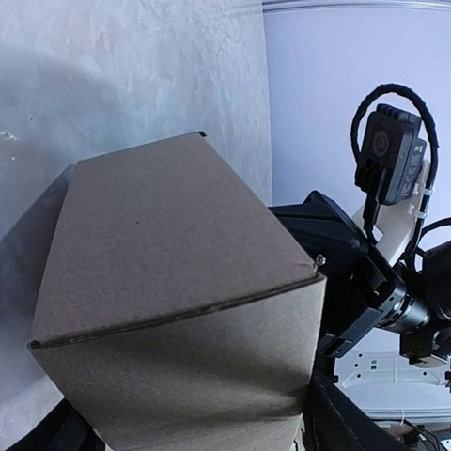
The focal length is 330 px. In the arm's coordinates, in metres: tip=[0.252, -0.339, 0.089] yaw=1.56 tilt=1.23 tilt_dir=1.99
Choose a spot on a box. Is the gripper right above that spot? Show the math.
Box: at (177, 317)
Spot straight below the gripper: (202, 390)
Offset right in the image ~ -0.031 m
Offset up in the image ~ 0.036 m
Image right, in the arm's axes = (cos(yaw), sin(yaw)) = (cos(1.56), sin(1.56)) = (0.011, 1.000)
Image up, in the arm's axes = (-sin(yaw), cos(yaw)) = (-1.000, 0.011)
Move = offset right * image right + offset up * image up = -0.031 * (0.011, 1.000) + 0.036 * (-1.000, 0.011) = (-0.036, -0.031) m
New position = tip + move = (0.252, -0.339) + (-0.036, -0.031) = (0.216, -0.370) m
Length of the move = sqrt((-0.036)**2 + (-0.031)**2) = 0.048 m
Lined up (within 0.02 m)? 0.048 >= 0.02, so no
